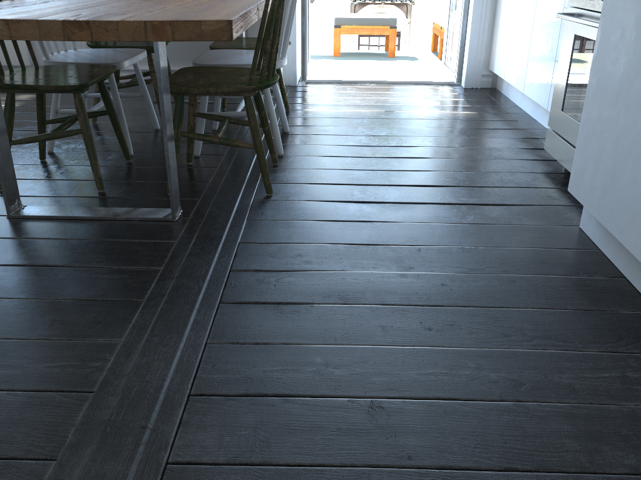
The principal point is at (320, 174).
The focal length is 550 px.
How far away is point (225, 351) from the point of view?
4.38ft

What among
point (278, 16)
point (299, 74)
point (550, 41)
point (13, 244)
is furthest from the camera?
point (299, 74)

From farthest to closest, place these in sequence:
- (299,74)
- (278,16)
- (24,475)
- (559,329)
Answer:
(299,74), (278,16), (559,329), (24,475)

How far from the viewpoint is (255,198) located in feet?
7.17

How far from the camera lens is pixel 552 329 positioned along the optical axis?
4.67 ft

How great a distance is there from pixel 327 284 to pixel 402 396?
1.54 ft

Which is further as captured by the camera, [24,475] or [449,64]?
[449,64]

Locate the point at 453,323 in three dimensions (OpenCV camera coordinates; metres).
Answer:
(0.35, 0.39, 1.44)

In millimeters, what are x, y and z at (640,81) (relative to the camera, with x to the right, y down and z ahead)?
(860, -250, 1481)

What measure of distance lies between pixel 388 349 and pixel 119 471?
640 millimetres

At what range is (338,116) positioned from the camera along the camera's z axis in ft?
10.9

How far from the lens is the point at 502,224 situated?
1.99 metres

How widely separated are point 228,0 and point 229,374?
1.65 metres

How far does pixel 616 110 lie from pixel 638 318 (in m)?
0.58

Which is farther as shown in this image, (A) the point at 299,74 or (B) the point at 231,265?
(A) the point at 299,74

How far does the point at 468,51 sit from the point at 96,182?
2.82 metres

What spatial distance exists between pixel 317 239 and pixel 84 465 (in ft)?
3.29

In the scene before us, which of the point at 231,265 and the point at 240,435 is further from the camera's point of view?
the point at 231,265

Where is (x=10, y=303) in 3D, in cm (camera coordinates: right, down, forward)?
(-85, 35, 151)

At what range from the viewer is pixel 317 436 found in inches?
43.3

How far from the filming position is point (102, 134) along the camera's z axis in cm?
295

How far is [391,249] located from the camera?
1.81 meters

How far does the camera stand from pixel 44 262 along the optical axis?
171cm
